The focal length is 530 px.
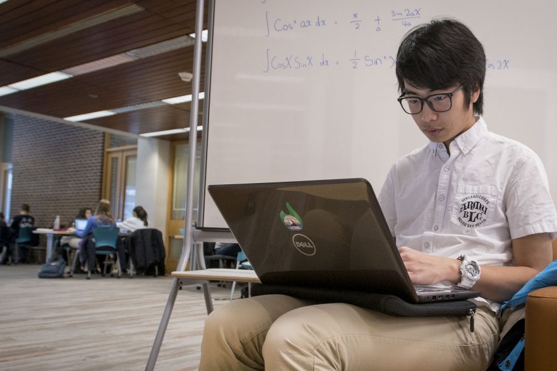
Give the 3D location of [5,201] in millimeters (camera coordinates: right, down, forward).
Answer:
(-6984, 416, 13682)

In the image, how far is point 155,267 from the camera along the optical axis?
9276mm

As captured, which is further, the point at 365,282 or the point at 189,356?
the point at 189,356

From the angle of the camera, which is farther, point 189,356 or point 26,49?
point 26,49

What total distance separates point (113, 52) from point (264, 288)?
17.9ft

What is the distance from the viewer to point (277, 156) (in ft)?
6.74

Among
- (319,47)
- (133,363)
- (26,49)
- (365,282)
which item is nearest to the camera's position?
(365,282)

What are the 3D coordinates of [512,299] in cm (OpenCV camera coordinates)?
(49, 24, 109)

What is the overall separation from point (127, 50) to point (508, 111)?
5112 mm

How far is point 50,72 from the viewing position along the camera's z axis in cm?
690

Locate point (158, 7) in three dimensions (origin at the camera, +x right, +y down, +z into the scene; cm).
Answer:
(-109, -162, 485)

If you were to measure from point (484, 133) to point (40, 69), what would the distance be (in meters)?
6.59

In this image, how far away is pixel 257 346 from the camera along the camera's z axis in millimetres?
1118

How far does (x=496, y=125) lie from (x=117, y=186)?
10.7m

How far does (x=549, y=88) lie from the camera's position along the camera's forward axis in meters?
1.67

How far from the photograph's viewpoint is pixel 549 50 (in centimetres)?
168

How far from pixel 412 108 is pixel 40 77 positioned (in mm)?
6936

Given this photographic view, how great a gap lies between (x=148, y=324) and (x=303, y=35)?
303cm

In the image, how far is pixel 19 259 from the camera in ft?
38.4

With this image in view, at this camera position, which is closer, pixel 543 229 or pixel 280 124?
pixel 543 229

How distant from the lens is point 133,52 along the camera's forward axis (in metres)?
6.09

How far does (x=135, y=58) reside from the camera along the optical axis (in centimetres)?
622

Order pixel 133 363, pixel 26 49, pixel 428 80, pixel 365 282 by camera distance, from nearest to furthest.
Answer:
pixel 365 282 < pixel 428 80 < pixel 133 363 < pixel 26 49
